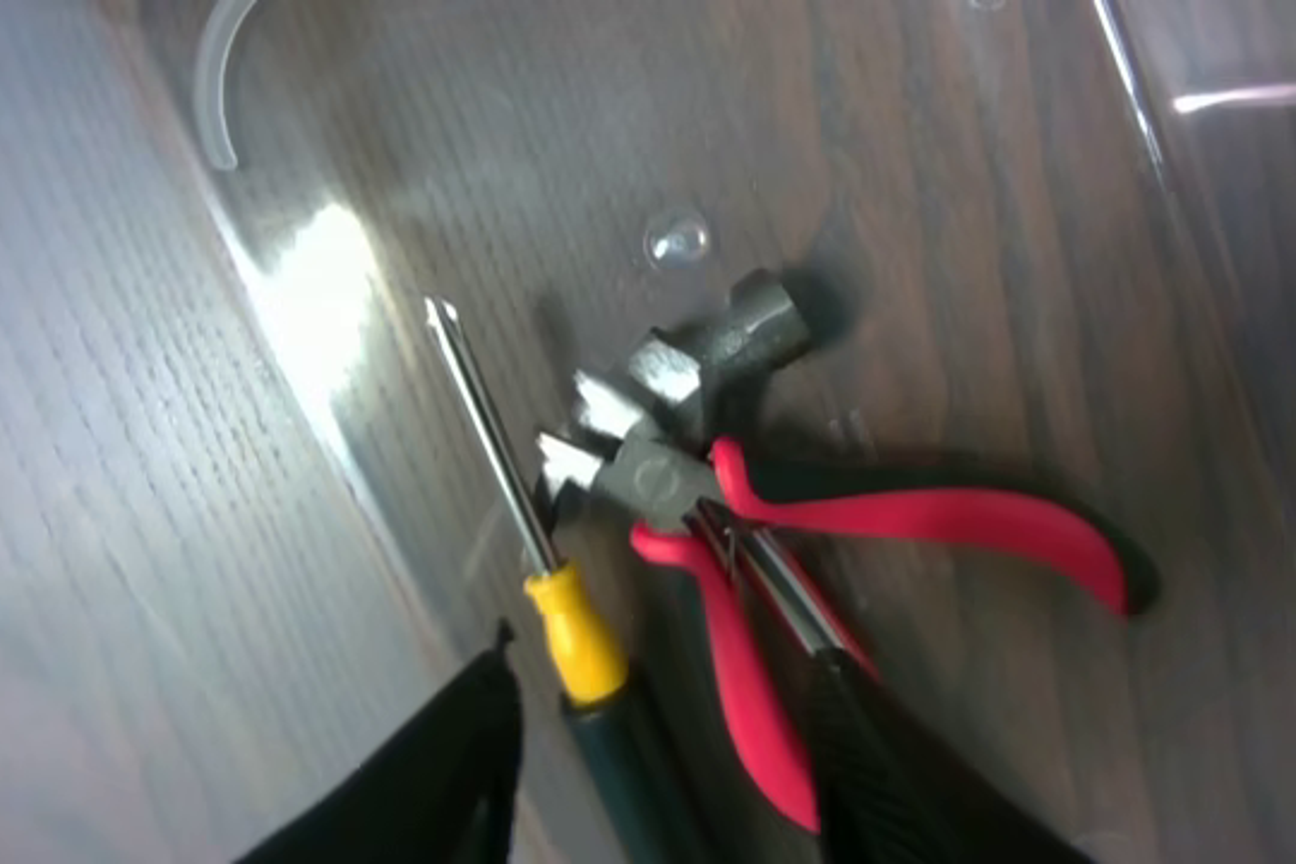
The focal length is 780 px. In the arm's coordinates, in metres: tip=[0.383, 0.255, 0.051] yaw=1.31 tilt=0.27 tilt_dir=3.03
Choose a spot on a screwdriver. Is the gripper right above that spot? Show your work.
Screwdriver: at (610, 711)
Where the gripper would land: (671, 576)
Offset right in the picture ≈ -0.011 m
Offset up in the picture ≈ -0.027 m
Picture right, in the arm's axes = (cos(yaw), sin(yaw)) = (cos(1.31), sin(1.31)) = (0.258, 0.966)
Picture up, in the arm's axes = (-sin(yaw), cos(yaw)) = (-0.966, 0.258)
Move = offset right * picture right + offset up * picture up = -0.011 * (0.258, 0.966) + (-0.027) * (-0.966, 0.258) = (0.023, -0.018) m
New position = tip + move = (0.383, 0.255) + (0.023, -0.018) = (0.406, 0.237) m
Distance to move = sqrt(0.023^2 + (-0.018)^2) = 0.029 m
Lined up (within 0.02 m)? 0.029 >= 0.02, so no
